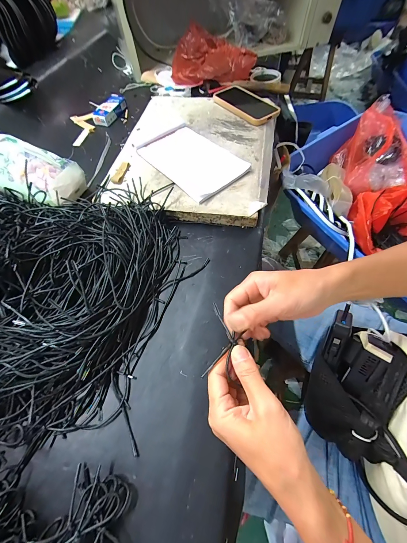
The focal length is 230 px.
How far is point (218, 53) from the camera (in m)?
0.634
